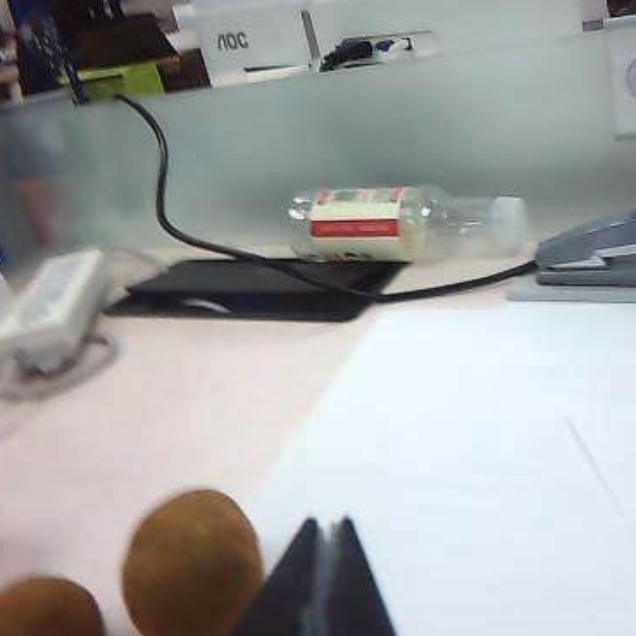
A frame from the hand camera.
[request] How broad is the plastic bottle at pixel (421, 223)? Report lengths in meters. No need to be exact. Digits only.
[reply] 0.06
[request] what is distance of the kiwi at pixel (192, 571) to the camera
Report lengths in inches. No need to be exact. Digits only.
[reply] 13
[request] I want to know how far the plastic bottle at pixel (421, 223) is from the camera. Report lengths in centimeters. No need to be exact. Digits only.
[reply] 65
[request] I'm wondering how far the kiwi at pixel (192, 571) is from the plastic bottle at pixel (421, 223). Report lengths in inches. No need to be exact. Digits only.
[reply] 15
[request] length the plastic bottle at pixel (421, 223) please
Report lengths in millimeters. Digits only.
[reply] 206
